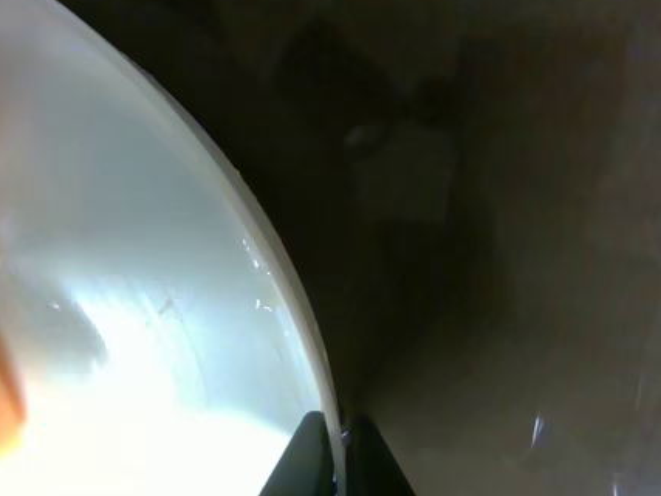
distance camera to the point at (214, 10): 9.0 cm.
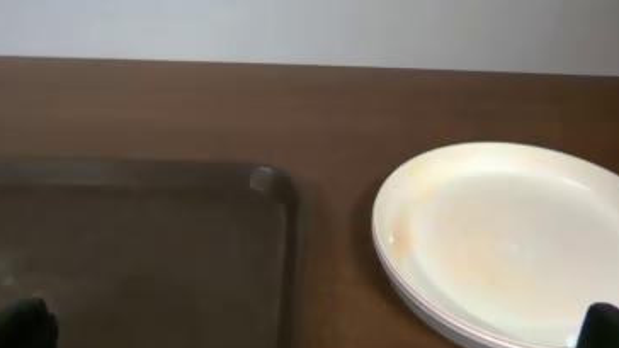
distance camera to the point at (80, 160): 42.4 cm.
